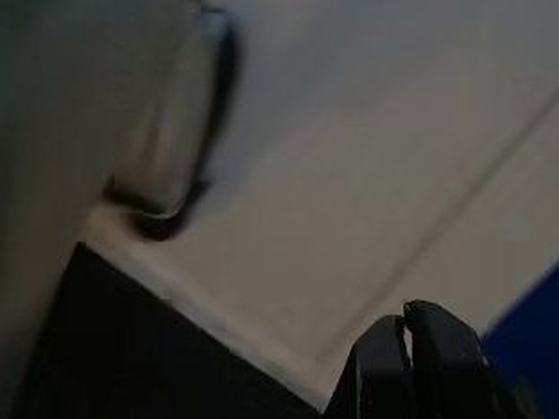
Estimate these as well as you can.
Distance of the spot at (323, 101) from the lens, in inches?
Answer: 25.6 inches
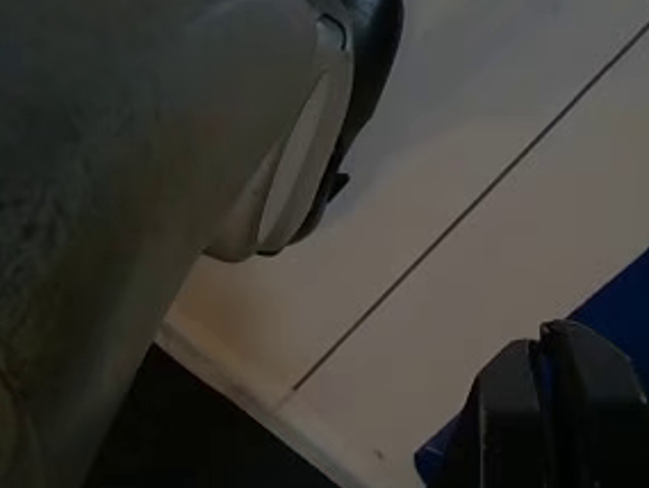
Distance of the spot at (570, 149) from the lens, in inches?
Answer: 25.1 inches
